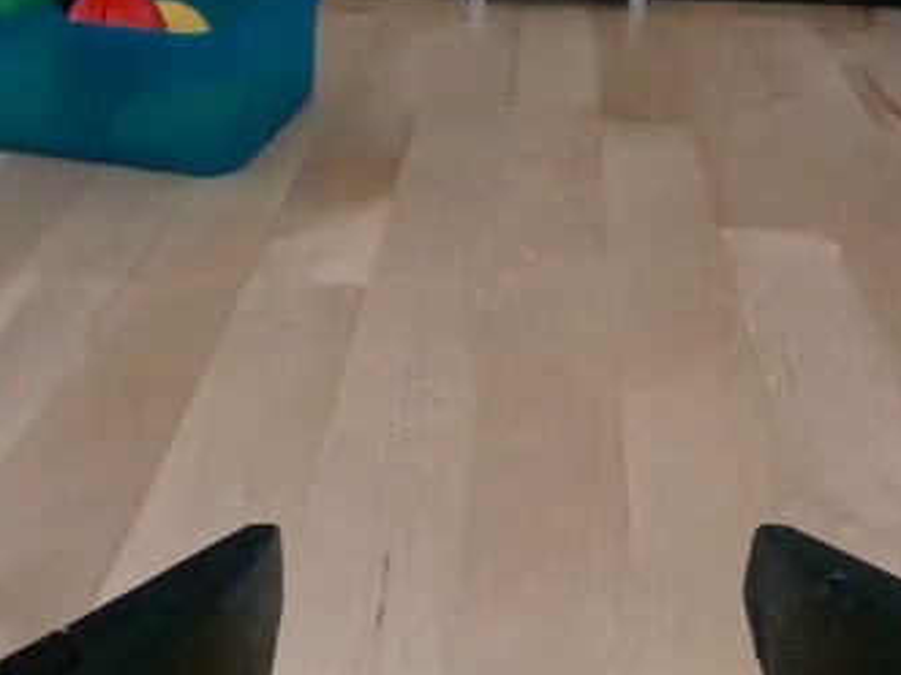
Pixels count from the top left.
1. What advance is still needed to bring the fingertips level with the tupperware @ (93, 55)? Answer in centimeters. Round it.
Approximately 30 cm
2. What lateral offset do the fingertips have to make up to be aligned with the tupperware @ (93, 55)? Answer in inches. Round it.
6 in to the left
